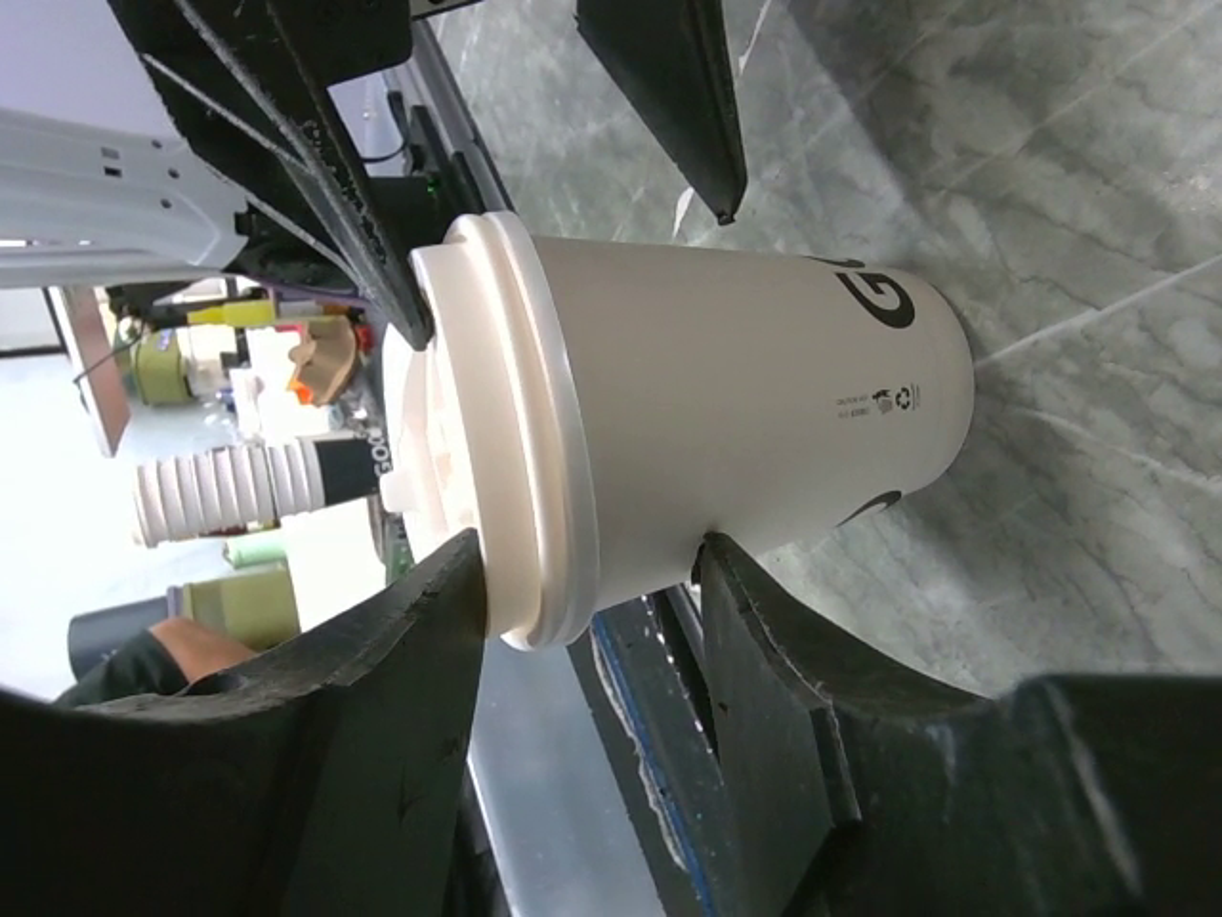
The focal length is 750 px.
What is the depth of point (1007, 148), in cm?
15.9
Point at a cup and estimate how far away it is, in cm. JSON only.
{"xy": [613, 402], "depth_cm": 12.3}
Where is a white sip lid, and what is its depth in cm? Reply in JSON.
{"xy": [485, 430], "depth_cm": 12.0}
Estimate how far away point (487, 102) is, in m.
0.445
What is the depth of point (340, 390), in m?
0.953
